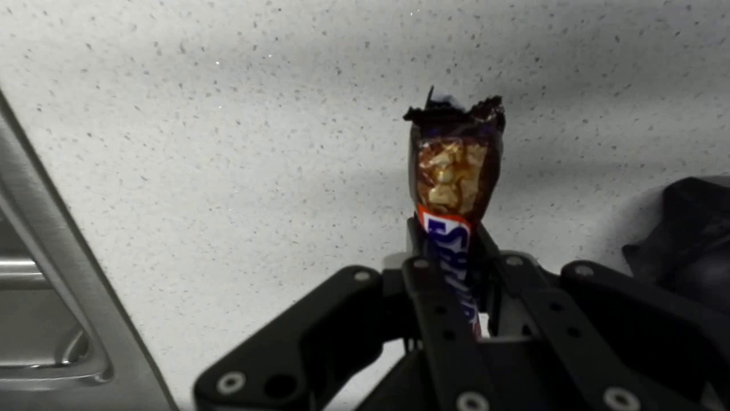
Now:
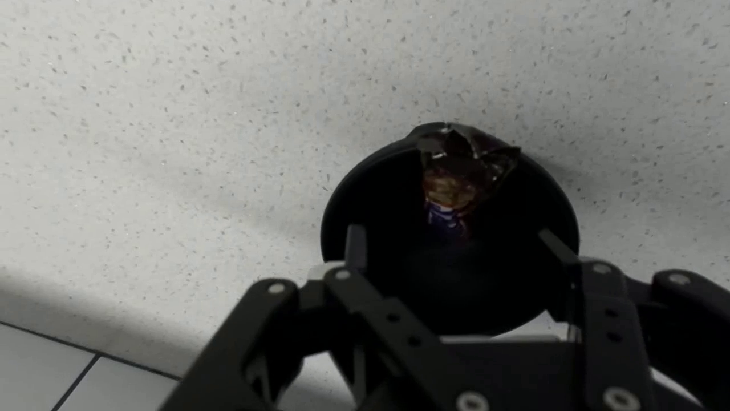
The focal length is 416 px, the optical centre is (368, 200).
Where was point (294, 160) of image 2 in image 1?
[549, 245]
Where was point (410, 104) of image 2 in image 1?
[658, 172]
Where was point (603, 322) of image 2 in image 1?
on the gripper
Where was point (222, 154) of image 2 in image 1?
hidden
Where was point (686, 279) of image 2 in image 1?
on the gripper
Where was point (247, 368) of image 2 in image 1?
on the gripper
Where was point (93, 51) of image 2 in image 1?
[370, 223]
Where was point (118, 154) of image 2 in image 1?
hidden
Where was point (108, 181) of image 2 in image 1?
hidden
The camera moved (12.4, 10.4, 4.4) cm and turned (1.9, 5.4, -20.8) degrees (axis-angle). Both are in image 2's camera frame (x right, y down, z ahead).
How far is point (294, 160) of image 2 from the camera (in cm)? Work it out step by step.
Match in image 1: (549, 245)
Lens distortion: small
Corrected for the turn = (549, 245) rotated by (-1.9, -5.4, 20.8) degrees = (477, 310)
Shift in x = 477 - 294 = 183 px
Pixels from centre = 477 - 368 = 109 px
Depth = (focal length * move right - pixels from centre * move ahead) / shift = (416 * 12.4 - 109 * 4.4) / 183 = (5158.4 - 479.6) / 183 = 4678.8 / 183 = 25.6 cm
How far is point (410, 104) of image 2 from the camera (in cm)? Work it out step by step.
Match in image 1: (658, 172)
Lens distortion: small
Corrected for the turn = (658, 172) rotated by (-1.9, -5.4, 20.8) degrees = (594, 279)
Shift in x = 594 - 410 = 184 px
Pixels from centre = 594 - 368 = 226 px
Depth = (focal length * move right - pixels from centre * move ahead) / shift = (416 * 12.4 - 226 * 4.4) / 184 = (5158.4 - 994.4) / 184 = 4164 / 184 = 22.6 cm
